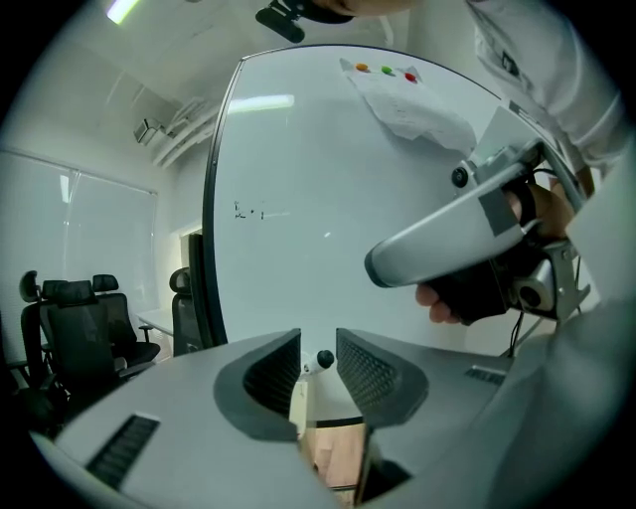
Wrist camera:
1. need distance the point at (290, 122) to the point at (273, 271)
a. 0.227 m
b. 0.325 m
a. 0.227 m
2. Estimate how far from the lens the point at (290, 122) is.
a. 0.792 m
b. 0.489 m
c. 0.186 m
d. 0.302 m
c. 0.186 m
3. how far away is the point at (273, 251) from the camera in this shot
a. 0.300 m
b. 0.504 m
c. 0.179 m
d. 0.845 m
c. 0.179 m
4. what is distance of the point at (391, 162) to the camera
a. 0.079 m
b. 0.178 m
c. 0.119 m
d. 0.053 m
b. 0.178 m
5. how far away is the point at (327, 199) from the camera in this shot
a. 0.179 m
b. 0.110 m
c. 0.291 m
a. 0.179 m
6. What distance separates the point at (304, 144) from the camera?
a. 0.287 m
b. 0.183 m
b. 0.183 m
